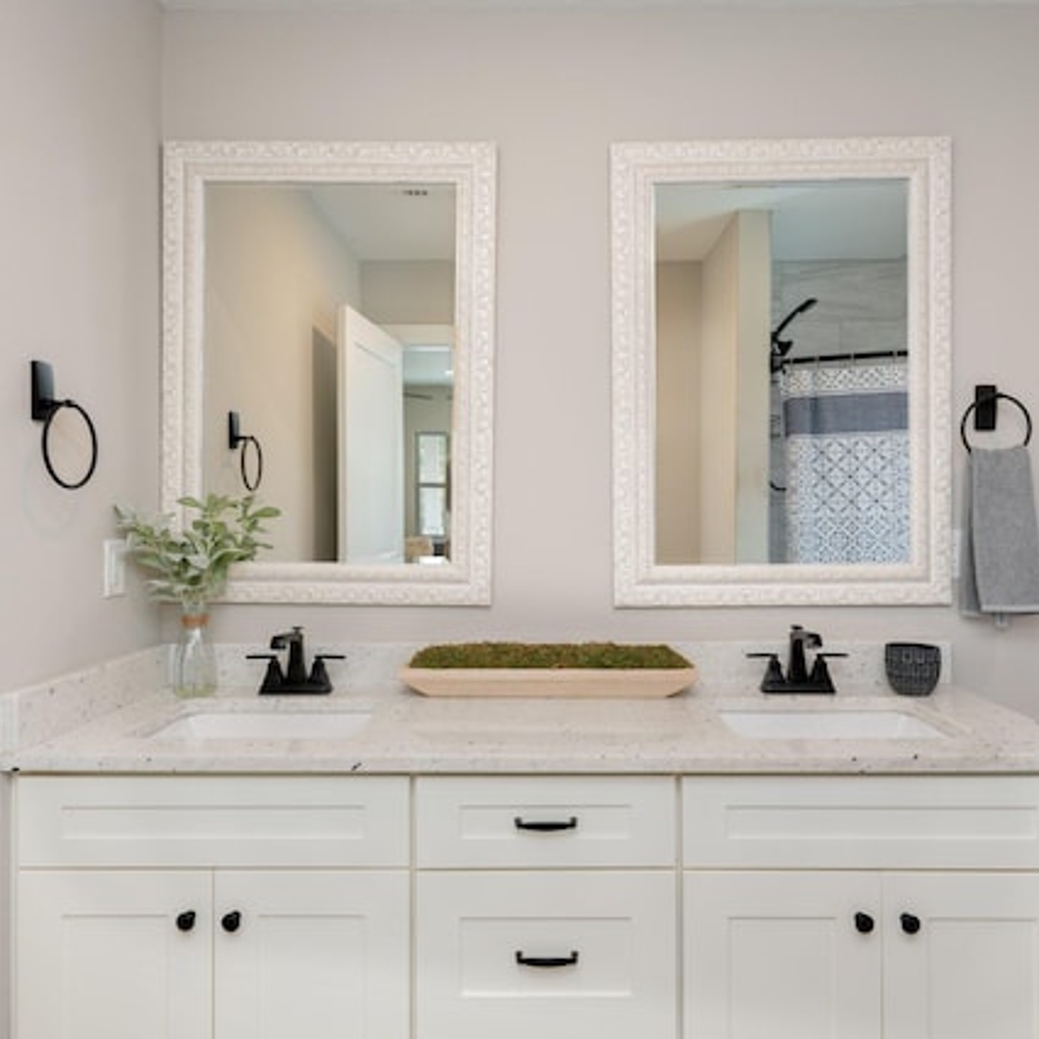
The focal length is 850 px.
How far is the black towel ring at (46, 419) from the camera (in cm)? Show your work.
Opposite edges: (44, 360), (77, 490)
True span ~ 24.2 cm
Span in pixels = sqrt((77 - 44)**2 + (490 - 360)**2) = 134 px
Distance = focal length * true span / span in pixels = 850 * 24.2 / 134 = 153.5 cm
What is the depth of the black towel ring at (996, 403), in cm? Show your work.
Opposite edges: (958, 424), (1033, 424)
True span ~ 17.4 cm
Span in pixels = 1033 - 958 = 75 px
Distance = focal length * true span / span in pixels = 850 * 17.4 / 75 = 197.2 cm
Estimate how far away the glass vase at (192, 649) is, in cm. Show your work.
Opposite edges: (195, 601), (194, 698)
True span ~ 21.8 cm
Span in pixels = sqrt((195 - 194)**2 + (698 - 601)**2) = 97 px
Distance = focal length * true span / span in pixels = 850 * 21.8 / 97 = 191.0 cm
